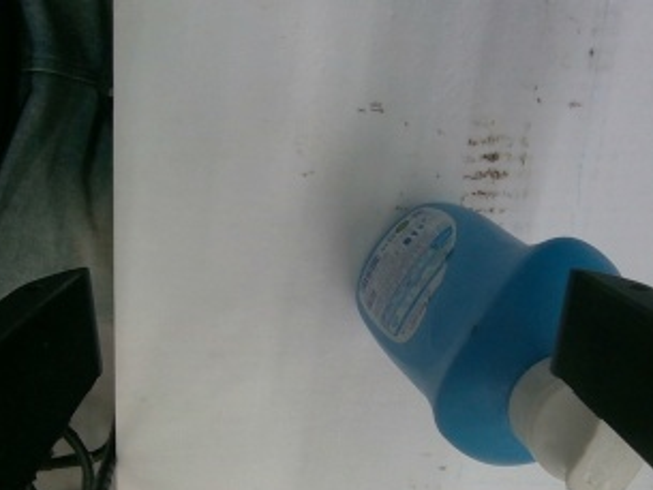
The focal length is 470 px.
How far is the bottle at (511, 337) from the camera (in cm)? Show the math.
Actual size ≈ 7.8 cm
Opposite edges: (467, 453), (550, 239)
Size in the image = √((550 − 467)² + (453 − 239)²) = 230 px
Distance = focal length × actual size ÷ size in the image = 470 × 7.8 ÷ 230 = 15.9 cm
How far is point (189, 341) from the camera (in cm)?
31.3
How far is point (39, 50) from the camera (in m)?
0.372
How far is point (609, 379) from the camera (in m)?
0.083
